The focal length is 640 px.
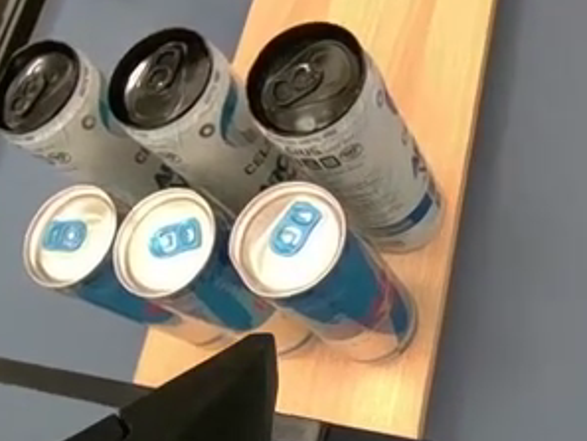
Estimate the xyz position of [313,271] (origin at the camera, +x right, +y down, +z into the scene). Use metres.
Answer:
(0.009, 0.020, 0.252)

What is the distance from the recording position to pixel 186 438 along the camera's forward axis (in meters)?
0.072

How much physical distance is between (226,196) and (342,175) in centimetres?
6.9

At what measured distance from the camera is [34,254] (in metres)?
0.311

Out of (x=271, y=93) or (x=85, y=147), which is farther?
(x=85, y=147)

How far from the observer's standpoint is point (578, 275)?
0.369 m

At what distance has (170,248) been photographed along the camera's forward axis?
0.932 ft

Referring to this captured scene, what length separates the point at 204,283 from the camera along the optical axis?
279 millimetres

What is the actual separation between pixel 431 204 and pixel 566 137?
0.430 feet

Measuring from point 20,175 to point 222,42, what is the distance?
21.2 centimetres

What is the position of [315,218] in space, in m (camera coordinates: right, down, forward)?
(0.010, -0.001, 0.261)

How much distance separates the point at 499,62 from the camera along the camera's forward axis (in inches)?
17.90

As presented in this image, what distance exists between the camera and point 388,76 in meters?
0.430

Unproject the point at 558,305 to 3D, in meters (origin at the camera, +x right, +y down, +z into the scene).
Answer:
(0.161, 0.051, 0.367)

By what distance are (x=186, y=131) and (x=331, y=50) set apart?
72 mm

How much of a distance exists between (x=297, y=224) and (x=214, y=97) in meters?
0.070

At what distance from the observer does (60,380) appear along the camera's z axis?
33.7 cm

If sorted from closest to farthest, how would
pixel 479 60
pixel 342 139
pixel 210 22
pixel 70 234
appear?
pixel 342 139 < pixel 70 234 < pixel 479 60 < pixel 210 22

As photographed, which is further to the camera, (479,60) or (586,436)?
(479,60)

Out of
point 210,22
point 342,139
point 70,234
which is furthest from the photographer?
point 210,22

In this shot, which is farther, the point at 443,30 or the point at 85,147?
the point at 443,30

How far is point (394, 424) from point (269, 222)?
14.8 cm

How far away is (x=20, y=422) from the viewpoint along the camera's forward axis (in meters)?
0.495
